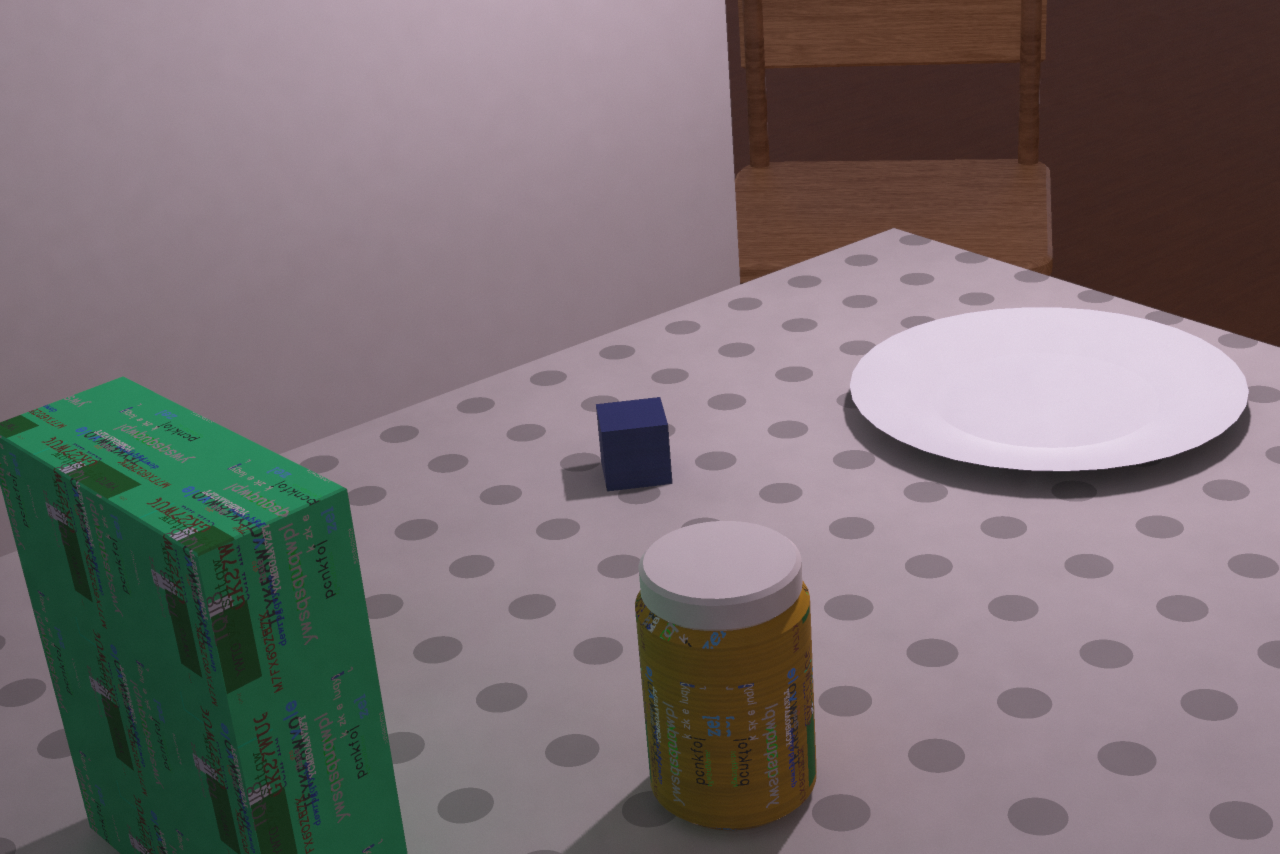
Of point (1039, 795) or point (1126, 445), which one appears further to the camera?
point (1126, 445)

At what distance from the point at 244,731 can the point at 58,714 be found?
28.2 centimetres

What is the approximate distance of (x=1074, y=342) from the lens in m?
1.146

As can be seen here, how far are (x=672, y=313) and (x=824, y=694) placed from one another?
19.07 inches

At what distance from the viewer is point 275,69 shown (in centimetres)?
124.6

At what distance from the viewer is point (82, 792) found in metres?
0.768

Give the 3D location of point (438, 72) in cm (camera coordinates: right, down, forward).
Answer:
(-15.1, -26.6, 132.9)

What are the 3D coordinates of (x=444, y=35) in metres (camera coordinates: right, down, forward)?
(-0.146, -0.292, 1.322)

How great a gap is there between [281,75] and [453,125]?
0.494 feet

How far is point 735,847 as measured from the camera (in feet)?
2.410

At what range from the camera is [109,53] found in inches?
46.06

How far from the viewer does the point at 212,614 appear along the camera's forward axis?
1.961ft

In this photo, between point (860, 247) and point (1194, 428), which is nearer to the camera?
point (1194, 428)

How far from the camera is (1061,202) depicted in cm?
368.5

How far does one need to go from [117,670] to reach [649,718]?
0.704 feet

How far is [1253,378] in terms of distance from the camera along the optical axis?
1.097 metres

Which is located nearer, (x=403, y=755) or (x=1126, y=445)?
(x=403, y=755)

